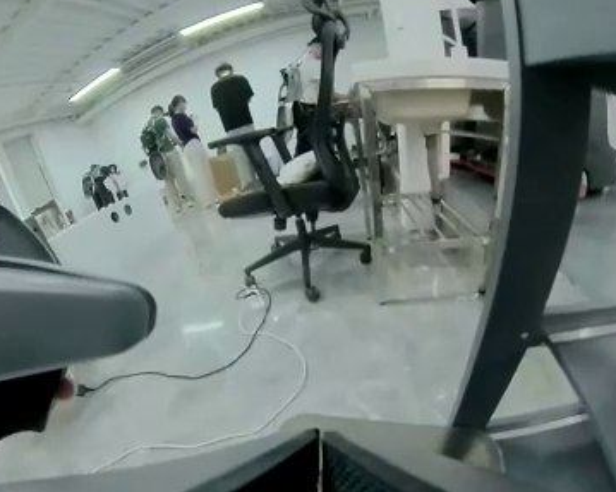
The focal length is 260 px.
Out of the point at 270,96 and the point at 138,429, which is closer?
the point at 138,429

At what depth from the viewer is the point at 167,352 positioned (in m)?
0.978

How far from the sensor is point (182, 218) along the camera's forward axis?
10.894 ft

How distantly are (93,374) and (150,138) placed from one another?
342.4cm

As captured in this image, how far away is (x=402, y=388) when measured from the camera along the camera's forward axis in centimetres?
60.3

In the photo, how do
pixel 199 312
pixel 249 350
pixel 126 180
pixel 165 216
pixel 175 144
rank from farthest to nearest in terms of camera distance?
1. pixel 126 180
2. pixel 175 144
3. pixel 165 216
4. pixel 199 312
5. pixel 249 350

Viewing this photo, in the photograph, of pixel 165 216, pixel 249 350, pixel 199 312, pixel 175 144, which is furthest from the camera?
pixel 175 144

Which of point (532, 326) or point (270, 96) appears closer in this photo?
point (532, 326)

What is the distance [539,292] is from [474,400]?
0.178 metres

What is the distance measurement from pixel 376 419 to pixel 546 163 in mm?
637

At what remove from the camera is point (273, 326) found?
97.8 cm

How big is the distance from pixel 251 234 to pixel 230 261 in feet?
1.490

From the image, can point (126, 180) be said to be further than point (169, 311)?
Yes

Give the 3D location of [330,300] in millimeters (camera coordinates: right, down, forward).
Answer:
(92, 226, 1048)

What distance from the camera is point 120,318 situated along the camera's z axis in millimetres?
81

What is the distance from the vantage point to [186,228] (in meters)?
2.750

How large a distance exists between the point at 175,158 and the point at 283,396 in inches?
154.59

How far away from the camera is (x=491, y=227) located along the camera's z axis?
0.785 meters

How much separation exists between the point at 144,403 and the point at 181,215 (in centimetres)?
321.3

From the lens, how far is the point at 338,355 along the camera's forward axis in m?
0.768

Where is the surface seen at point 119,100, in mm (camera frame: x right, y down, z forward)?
(-3395, -2797, 4064)

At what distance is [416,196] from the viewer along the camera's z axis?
1380 mm

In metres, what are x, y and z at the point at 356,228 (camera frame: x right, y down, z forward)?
(0.310, -0.116, 1.678)
